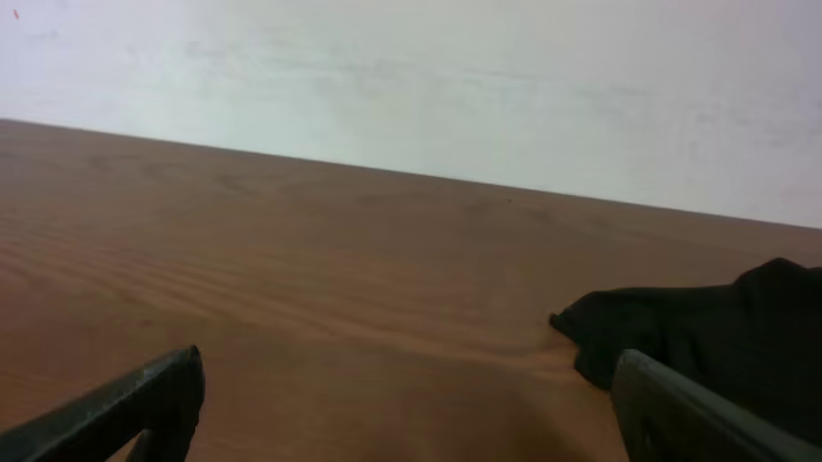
* **hand lateral shift for the black cloth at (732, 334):** Right: 27.7 cm
* **the black cloth approach depth from the jaw tips:** 21.4 cm
